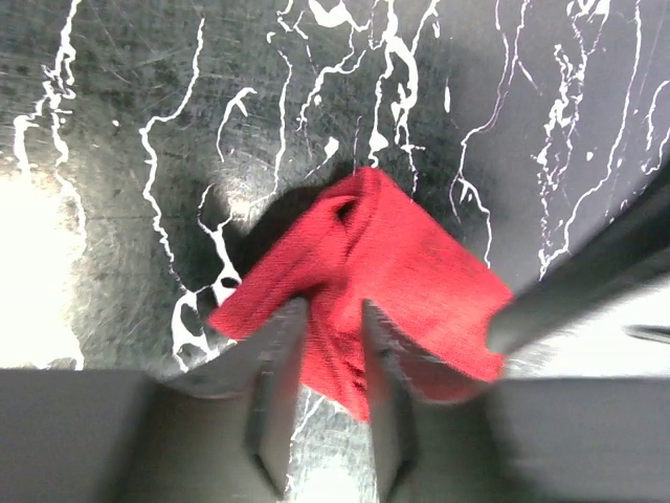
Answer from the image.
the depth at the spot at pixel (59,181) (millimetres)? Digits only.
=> 127
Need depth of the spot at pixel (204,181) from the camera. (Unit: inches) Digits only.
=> 5.7
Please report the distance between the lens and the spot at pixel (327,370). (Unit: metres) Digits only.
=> 0.160
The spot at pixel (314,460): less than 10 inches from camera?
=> yes
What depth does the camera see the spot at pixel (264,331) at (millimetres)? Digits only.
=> 107
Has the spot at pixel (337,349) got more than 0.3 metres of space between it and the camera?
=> no
